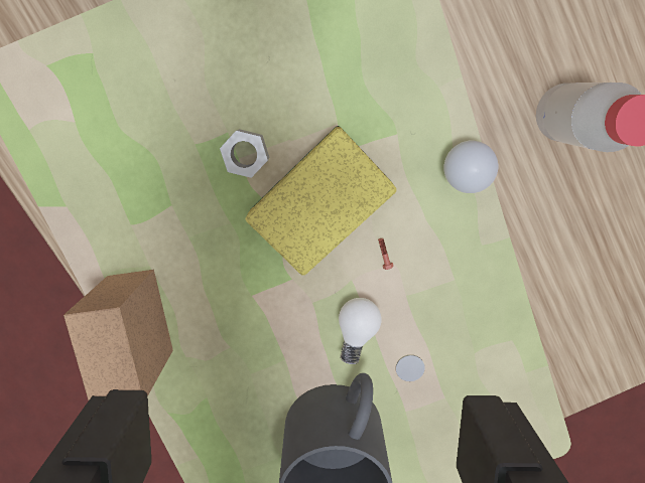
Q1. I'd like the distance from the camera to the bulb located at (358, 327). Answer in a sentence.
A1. That's 44.0 cm.

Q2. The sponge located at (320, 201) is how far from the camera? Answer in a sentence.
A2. It's 41.6 cm away.

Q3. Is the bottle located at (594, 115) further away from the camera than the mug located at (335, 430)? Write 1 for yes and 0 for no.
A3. 0

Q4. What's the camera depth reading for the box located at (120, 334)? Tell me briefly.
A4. Depth: 38.7 cm.

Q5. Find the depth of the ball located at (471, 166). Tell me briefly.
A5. Approximately 40.1 cm.

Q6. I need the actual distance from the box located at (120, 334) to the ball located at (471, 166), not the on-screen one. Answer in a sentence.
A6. I'd say 27.6 cm.

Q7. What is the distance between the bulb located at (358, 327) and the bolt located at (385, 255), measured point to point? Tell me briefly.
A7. ~6.3 cm

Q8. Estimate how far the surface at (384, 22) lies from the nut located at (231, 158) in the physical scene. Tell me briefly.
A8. About 15.2 cm.

